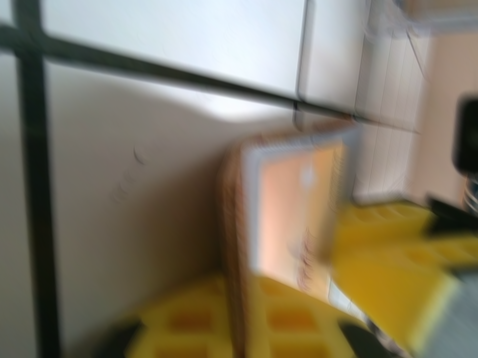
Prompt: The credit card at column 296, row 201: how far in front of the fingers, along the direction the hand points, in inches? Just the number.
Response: 0.8

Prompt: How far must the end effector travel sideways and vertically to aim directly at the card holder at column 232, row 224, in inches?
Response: left: 0.1 and up: 1.4

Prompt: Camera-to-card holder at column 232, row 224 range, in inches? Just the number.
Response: 2.5

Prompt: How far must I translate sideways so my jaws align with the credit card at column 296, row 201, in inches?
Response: right: 0.7

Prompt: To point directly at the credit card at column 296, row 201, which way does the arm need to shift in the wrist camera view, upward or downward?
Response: up

